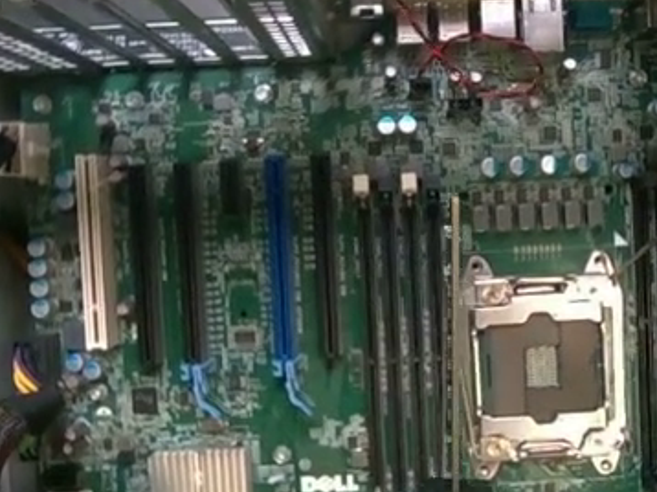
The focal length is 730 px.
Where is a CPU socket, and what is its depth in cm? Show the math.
Location: (544, 333)
Endpoints: (543, 277), (548, 457)
Size in the image = √((548 − 543)² + (457 − 277)²) = 180 px
Physical size ≈ 8.2 cm
Depth = focal length × physical size / size in the image = 730 × 8.2 / 180 = 33.3 cm
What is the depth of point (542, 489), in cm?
33.5
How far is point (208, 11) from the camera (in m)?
0.25
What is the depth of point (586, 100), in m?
0.33
